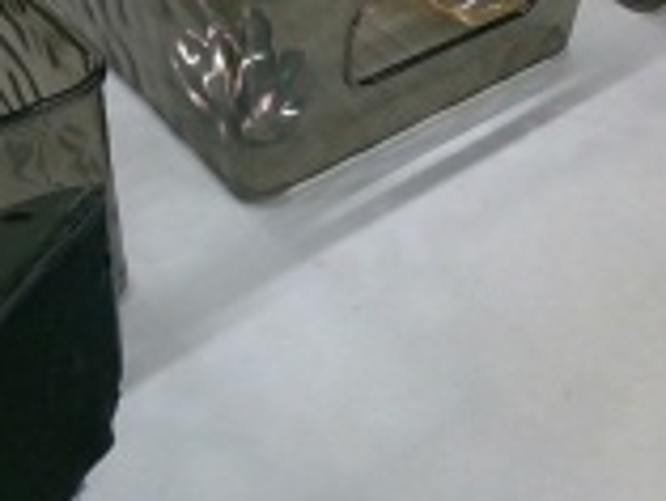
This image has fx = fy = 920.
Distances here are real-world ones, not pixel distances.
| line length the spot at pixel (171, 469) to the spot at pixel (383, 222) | 9.8cm |
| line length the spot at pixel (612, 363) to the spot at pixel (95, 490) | 13.6cm |
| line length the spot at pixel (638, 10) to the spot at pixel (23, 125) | 26.5cm |
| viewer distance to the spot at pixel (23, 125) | 19.4cm |
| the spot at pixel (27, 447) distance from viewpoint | 7.9cm |
